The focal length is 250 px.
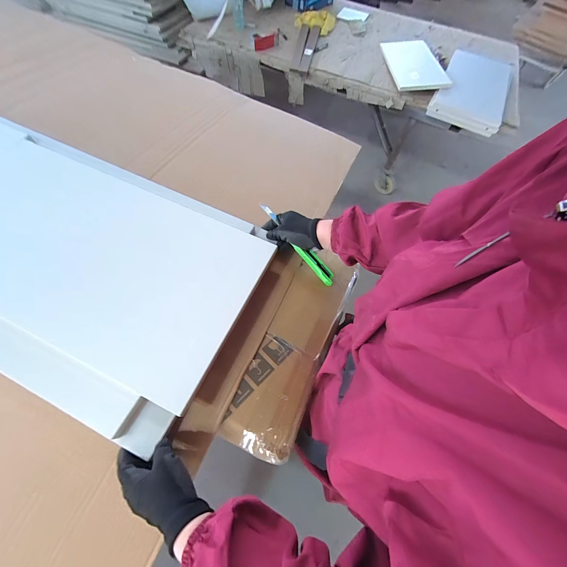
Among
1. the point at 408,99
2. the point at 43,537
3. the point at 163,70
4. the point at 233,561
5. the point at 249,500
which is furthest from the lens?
the point at 408,99

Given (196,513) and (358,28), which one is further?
(358,28)

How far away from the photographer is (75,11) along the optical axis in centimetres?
160.9

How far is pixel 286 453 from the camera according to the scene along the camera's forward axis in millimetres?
406

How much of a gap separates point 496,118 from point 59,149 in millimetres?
1655

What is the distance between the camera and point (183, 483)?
311 millimetres

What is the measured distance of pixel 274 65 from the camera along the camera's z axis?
1397mm

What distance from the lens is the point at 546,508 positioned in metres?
0.096

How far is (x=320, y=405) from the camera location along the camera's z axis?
42.9 cm

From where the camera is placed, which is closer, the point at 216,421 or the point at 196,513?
the point at 196,513

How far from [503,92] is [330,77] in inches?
32.94

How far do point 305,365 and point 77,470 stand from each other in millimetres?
398

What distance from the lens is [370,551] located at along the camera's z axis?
0.221m

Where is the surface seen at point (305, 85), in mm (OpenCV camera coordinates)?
(120, -1067, 1354)

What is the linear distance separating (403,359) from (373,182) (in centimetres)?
165.7

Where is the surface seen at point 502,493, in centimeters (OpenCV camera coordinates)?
(9.3, 8.9, 10.7)

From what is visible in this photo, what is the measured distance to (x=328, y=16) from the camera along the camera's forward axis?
149.5cm

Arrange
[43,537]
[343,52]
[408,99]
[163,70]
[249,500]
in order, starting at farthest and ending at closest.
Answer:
[343,52], [408,99], [163,70], [43,537], [249,500]

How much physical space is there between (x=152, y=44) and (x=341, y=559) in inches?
99.81

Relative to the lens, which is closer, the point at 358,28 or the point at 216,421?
the point at 216,421

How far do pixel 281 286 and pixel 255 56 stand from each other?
1.495 meters

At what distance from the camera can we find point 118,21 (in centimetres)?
156.1

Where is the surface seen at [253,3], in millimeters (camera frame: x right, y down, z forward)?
(-169, -1603, 1436)
